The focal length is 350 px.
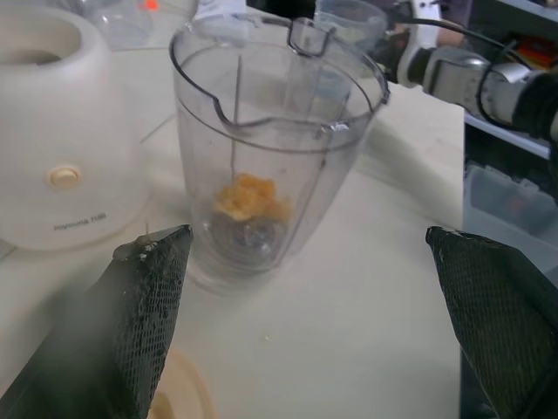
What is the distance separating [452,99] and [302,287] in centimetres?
29.2

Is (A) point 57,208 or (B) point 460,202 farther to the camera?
(B) point 460,202

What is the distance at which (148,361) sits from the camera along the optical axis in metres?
0.068

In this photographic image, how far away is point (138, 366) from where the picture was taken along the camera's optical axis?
64mm

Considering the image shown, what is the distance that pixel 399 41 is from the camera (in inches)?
16.53

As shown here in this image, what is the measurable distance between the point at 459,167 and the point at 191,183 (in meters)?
0.396

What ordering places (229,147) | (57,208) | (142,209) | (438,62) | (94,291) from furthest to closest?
1. (438,62)
2. (142,209)
3. (57,208)
4. (229,147)
5. (94,291)

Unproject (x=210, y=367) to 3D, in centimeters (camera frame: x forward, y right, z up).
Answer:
(24.3, -4.8, -11.2)

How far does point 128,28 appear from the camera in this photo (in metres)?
0.523

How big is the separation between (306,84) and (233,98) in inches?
2.22

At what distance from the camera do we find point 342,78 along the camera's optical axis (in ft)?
0.769

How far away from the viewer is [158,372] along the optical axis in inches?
2.93

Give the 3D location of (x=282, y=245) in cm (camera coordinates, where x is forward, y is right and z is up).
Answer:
(27.1, 0.4, -2.8)

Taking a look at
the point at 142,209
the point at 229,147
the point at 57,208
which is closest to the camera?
the point at 229,147

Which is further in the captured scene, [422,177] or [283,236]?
[422,177]

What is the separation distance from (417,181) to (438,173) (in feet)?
0.150

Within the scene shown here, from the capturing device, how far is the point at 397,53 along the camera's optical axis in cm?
42.8

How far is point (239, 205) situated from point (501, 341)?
0.165m

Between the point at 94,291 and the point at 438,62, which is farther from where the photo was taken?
the point at 438,62

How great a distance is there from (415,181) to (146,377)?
418 mm

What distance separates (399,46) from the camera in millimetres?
422

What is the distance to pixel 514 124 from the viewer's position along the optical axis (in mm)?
352

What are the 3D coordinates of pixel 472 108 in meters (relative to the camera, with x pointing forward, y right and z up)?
(0.385, 0.219, 0.115)
